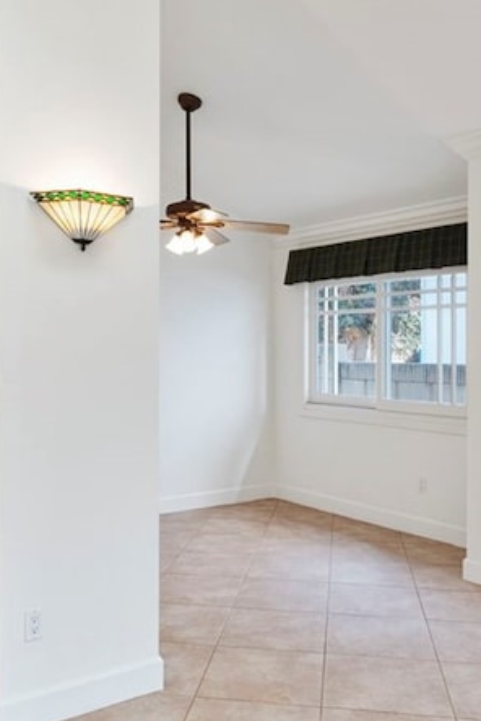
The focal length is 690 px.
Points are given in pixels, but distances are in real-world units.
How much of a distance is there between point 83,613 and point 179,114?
3.28m

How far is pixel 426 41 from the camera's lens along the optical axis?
3388 millimetres

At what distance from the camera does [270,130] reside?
4.64m

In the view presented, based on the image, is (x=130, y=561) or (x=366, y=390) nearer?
(x=130, y=561)

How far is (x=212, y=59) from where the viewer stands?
155 inches

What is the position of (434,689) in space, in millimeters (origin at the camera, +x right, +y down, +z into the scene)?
(779, 1329, 2753)

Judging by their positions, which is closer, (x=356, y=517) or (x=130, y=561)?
(x=130, y=561)

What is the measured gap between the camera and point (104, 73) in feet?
8.70

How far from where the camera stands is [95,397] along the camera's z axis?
260 centimetres

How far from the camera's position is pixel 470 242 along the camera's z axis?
13.3 ft

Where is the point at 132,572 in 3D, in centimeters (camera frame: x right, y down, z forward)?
(-43, 84, 268)

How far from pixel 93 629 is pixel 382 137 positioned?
134 inches

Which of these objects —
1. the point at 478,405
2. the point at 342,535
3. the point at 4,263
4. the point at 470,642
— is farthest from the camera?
the point at 342,535

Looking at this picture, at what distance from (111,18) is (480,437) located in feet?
9.39

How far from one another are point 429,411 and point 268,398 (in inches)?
66.9

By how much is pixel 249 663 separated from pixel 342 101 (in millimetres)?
3138

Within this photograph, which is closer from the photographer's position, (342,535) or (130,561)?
(130,561)

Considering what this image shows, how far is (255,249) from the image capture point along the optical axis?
6.33m

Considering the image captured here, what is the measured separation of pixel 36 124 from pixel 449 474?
378cm

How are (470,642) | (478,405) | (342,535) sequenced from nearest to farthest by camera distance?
(470,642)
(478,405)
(342,535)

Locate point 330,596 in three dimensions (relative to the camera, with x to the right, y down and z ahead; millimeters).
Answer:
(501, 1331, 3837)

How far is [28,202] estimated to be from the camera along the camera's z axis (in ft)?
8.11

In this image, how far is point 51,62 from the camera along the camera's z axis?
2.53 m
